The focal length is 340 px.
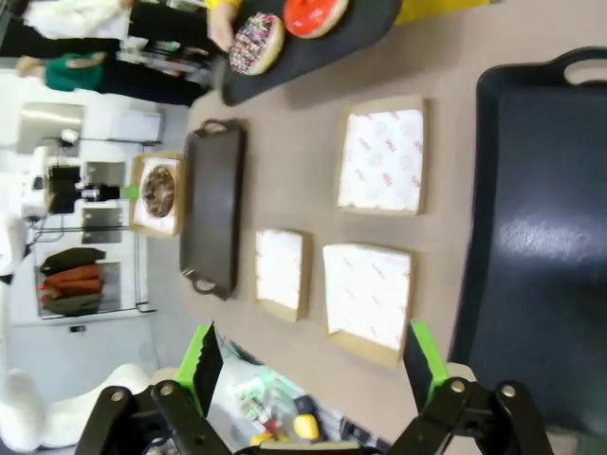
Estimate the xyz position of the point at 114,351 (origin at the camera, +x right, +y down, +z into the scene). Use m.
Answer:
(-2.276, 1.386, 3.516)

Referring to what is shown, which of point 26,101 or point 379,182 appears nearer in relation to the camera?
point 379,182

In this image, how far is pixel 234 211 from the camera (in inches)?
27.35

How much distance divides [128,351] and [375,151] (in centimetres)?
417.4

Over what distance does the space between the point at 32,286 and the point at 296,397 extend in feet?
12.189

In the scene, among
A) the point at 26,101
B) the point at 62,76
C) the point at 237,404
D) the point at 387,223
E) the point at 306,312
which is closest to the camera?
the point at 387,223

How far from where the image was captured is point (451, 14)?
0.350 meters

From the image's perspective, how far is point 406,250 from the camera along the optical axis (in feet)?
1.386

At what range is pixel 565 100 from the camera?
0.259m

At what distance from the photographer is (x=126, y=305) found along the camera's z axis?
373.0 centimetres

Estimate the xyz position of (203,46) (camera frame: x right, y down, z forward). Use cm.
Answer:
(-73.5, -137.0, 216.5)

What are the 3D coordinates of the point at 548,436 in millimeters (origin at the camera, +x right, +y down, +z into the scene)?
(270, 222, 262)

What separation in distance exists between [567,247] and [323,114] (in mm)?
403

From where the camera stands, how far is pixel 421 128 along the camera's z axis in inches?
15.48

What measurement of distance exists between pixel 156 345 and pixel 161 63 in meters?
3.169

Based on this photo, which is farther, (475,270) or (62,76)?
(62,76)

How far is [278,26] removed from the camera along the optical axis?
418mm

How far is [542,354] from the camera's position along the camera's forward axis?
28.4cm

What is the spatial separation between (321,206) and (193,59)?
2.845m

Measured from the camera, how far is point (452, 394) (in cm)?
8.6

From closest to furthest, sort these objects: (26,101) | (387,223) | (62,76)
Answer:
(387,223), (62,76), (26,101)

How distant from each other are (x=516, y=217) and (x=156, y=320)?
4.088 metres

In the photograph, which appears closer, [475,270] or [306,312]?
[475,270]
